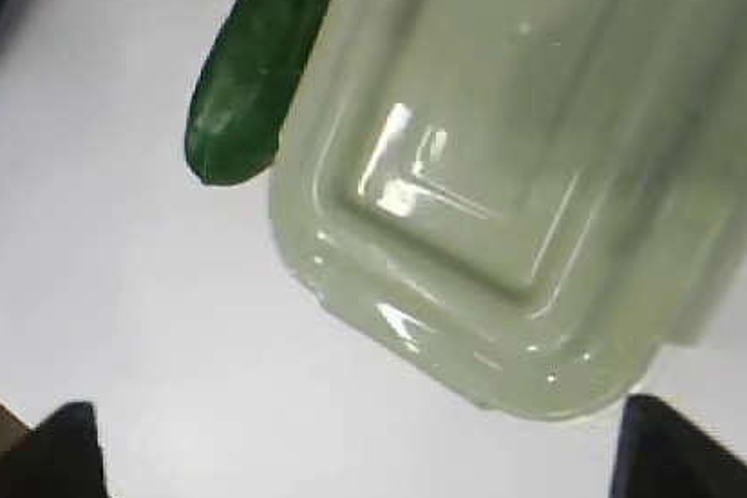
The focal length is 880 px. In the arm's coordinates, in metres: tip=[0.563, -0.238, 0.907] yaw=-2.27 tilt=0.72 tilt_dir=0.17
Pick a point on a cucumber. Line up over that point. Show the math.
Cucumber: pixel (259, 57)
Where the gripper would land: (537, 402)
Gap right in the image: about -0.089 m
Gap up in the image: about 0.087 m
Image right, in the arm's axes = (cos(yaw), sin(yaw)) = (cos(-2.27), sin(-2.27)) = (-0.644, -0.765)
Image up, in the arm's axes = (-sin(yaw), cos(yaw)) = (0.765, -0.644)
Move = gap right * image right + gap up * image up = -0.089 * (-0.644, -0.765) + 0.087 * (0.765, -0.644) = (0.124, 0.012) m
Target = tip + move = (0.563, -0.238) + (0.124, 0.012) = (0.687, -0.226) m
Length of the move = sqrt(0.124^2 + 0.012^2) = 0.125 m
Lined up before the move (within 0.02 m)? 0.125 >= 0.02, so no
